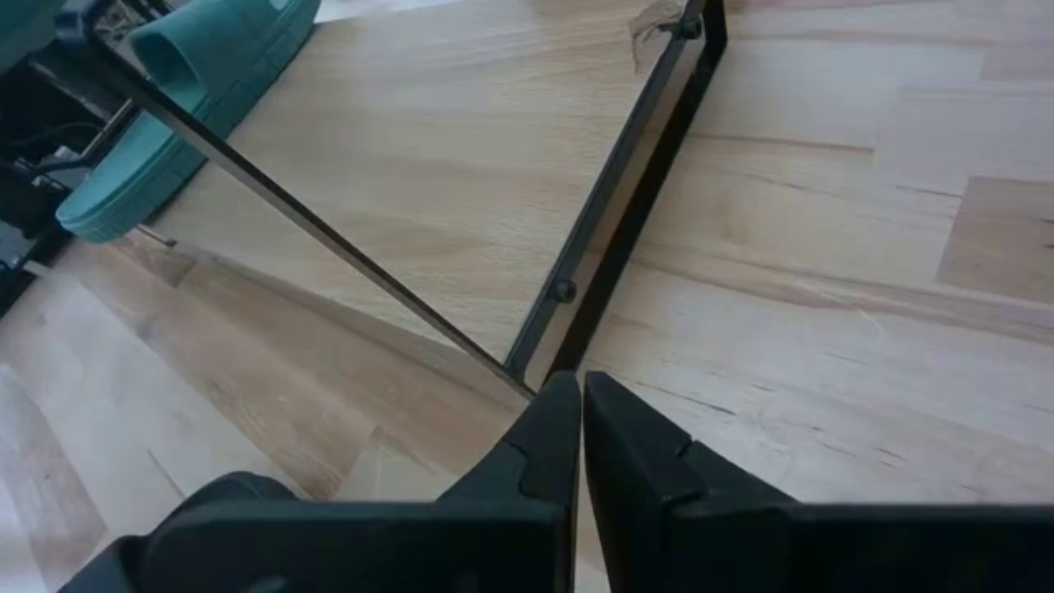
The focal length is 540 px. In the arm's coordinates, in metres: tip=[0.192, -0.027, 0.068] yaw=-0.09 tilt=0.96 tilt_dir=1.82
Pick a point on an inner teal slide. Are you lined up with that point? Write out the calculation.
Inner teal slide: at (214, 50)
Going straight down, the gripper lands at: (675, 476)
Gap right in the picture ~ -0.258 m
Gap up in the picture ~ 0.288 m
Picture right, in the arm's axes = (cos(yaw), sin(yaw)) = (cos(-0.09), sin(-0.09)) = (0.996, -0.090)
Picture up, in the arm's axes = (-sin(yaw), cos(yaw)) = (0.090, 0.996)
Move = gap right * picture right + gap up * picture up = -0.258 * (0.996, -0.090) + 0.288 * (0.090, 0.996) = (-0.231, 0.310) m
New position = tip + move = (0.192, -0.027) + (-0.231, 0.310) = (-0.039, 0.283) m
Distance to move = sqrt((-0.231)**2 + 0.310**2) = 0.387 m
Lined up (within 0.02 m)? 0.387 >= 0.02, so no
